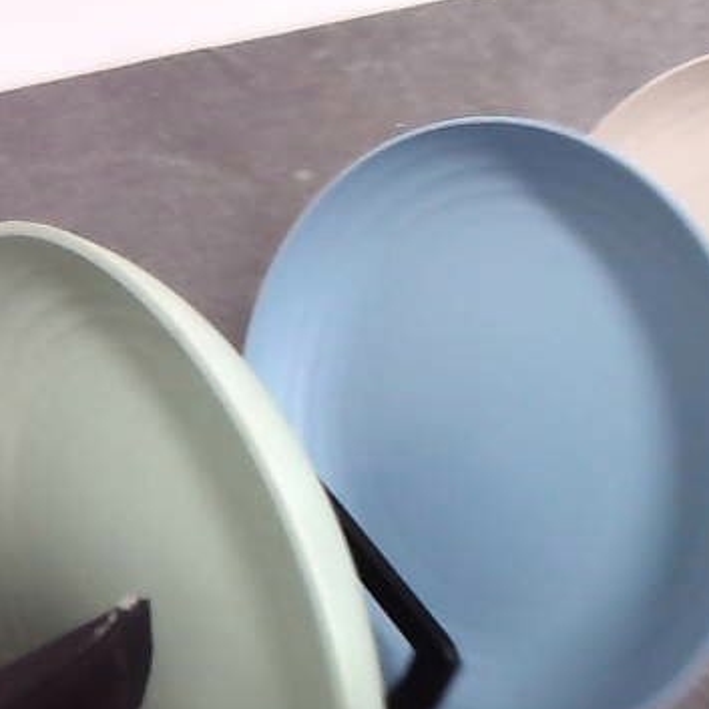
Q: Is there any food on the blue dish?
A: No, there's no food to be seen on it.
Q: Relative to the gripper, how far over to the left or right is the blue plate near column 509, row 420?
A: right by 1.6 centimetres
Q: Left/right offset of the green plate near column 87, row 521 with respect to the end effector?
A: left by 10.3 centimetres
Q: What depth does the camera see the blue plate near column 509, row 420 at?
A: around 31.4 centimetres
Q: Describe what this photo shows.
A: A few round, plain-coloured dishes stand tilted near each other, in front of a mottled grey-brown surface. Some black parts stick into view near the bottom, and a pale area shows in the top left corner.
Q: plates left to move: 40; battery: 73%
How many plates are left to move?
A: 40 plates
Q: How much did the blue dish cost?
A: The photo doesn't show what it cost, so I can't tell.
